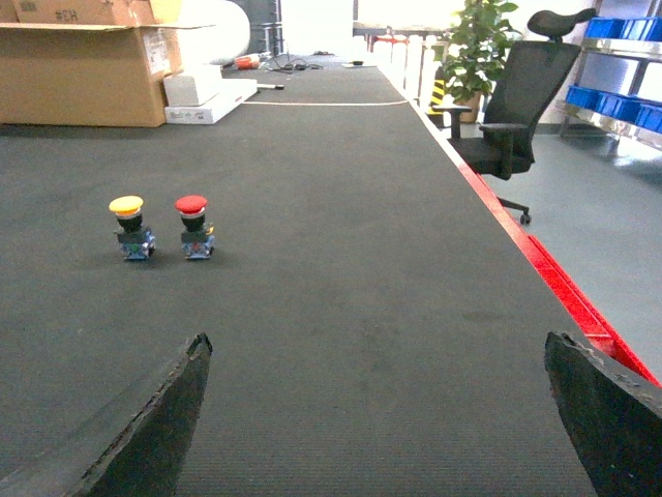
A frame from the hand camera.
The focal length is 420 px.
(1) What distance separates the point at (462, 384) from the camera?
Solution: 37.0 centimeters
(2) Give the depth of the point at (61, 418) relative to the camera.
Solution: 33.6 centimeters
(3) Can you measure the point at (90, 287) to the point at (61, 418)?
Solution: 19.3 centimeters
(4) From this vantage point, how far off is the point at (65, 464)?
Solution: 6.3 centimeters
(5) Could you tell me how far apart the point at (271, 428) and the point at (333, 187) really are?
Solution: 52.7 centimeters
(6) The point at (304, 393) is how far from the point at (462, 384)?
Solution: 14.1 centimeters
